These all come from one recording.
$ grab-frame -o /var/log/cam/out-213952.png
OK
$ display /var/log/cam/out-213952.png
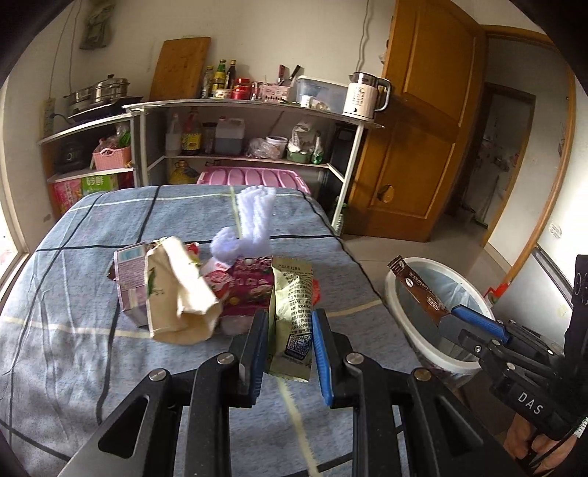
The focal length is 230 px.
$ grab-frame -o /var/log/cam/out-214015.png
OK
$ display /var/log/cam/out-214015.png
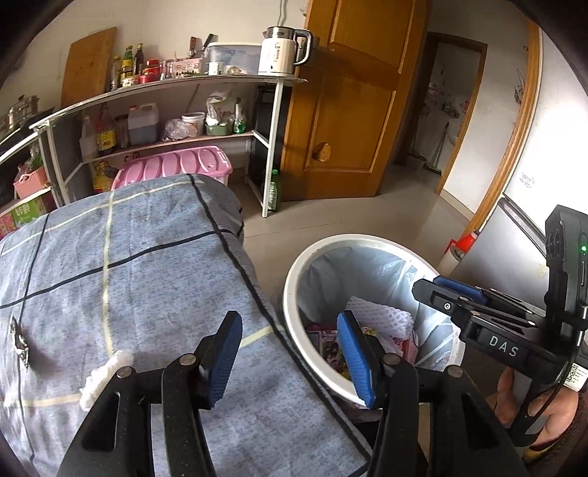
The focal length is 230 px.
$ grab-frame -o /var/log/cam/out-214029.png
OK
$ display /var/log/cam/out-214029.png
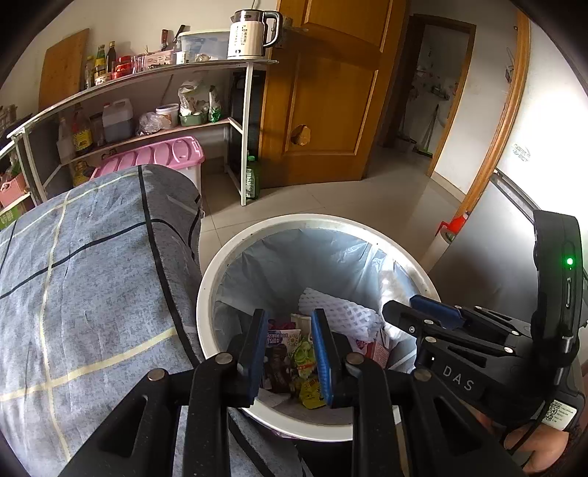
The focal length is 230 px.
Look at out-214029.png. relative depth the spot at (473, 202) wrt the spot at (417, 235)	-37 cm
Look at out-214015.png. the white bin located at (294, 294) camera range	23 cm
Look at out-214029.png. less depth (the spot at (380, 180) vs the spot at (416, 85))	the spot at (380, 180)
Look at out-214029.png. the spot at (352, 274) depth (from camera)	29 cm
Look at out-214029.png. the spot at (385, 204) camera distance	136 cm
